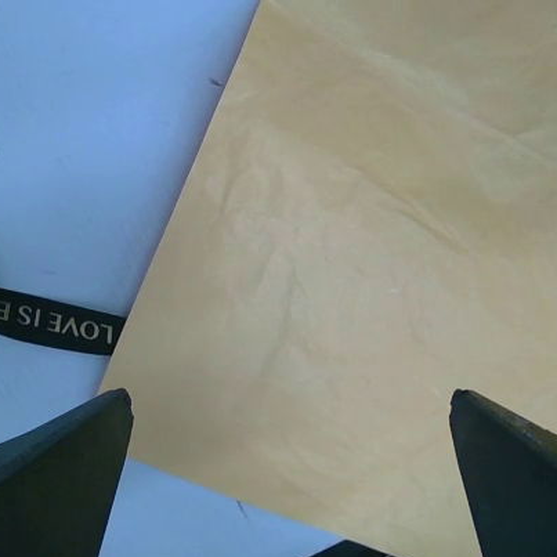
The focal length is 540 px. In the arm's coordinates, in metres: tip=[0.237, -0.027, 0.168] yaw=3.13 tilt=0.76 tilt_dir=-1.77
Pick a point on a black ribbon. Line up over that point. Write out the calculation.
Black ribbon: pixel (44, 328)
Spot straight below the gripper: (244, 333)
Gap right in the image ≈ -0.103 m
Gap up in the image ≈ 0.005 m
Image right, in the arm's axes = (cos(yaw), sin(yaw)) = (cos(3.13), sin(3.13)) = (-1.000, 0.012)
Image up, in the arm's axes = (-sin(yaw), cos(yaw)) = (-0.012, -1.000)
Move = gap right × image right + gap up × image up = -0.103 × (-1.000, 0.012) + 0.005 × (-0.012, -1.000) = (0.103, -0.006) m
Goal = tip + move = (0.237, -0.027) + (0.103, -0.006) = (0.340, -0.033) m
Length of the move = √(0.103² + (-0.006)²) = 0.103 m
Lined up before the move (within 0.02 m)? 0.103 ≥ 0.02, so no
